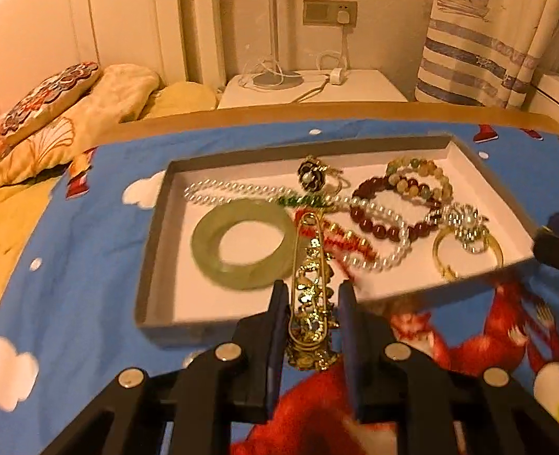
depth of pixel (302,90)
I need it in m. The camera is 0.846 meters from pixel (302,90).
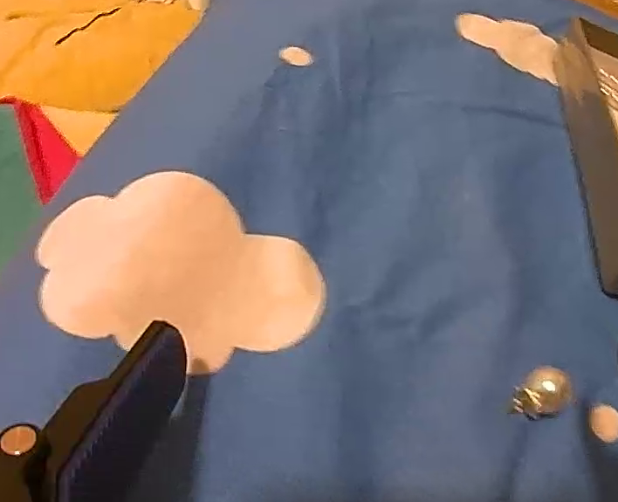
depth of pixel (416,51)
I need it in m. The camera is 0.240 meters from pixel (416,51).
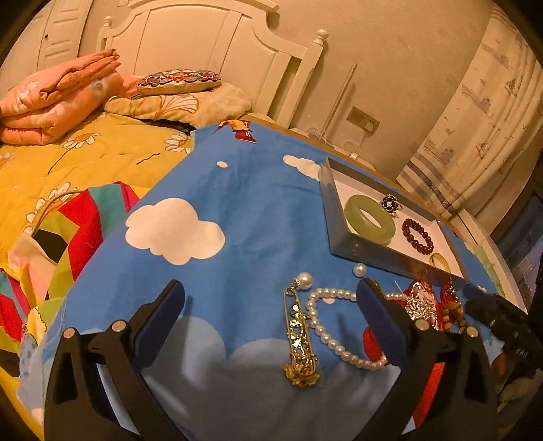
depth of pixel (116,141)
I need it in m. The camera is 0.476 meters from pixel (116,141).
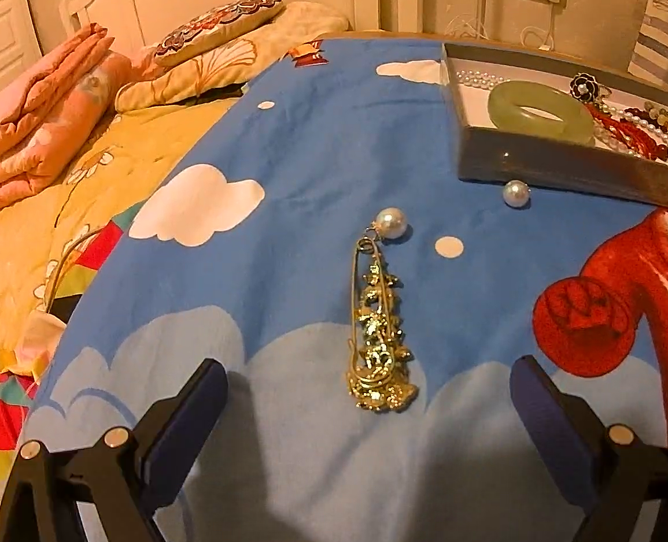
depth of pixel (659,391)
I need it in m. The camera is 0.090 meters from pixel (659,391).
